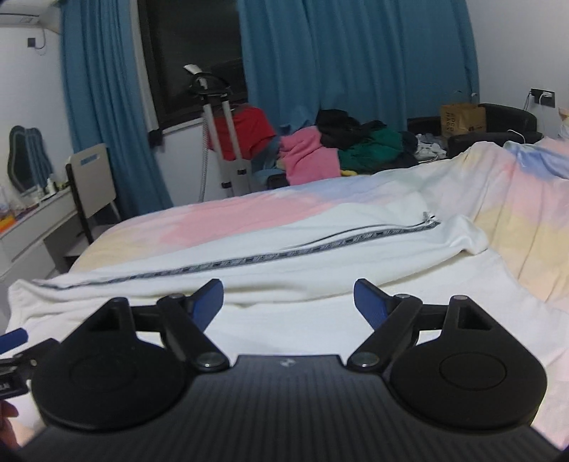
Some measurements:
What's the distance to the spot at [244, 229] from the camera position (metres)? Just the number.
0.554
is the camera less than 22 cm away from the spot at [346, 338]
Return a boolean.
False
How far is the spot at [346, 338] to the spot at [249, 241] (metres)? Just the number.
0.274
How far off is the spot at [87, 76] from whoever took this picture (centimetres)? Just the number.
143.8
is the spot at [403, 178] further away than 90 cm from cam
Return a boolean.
False
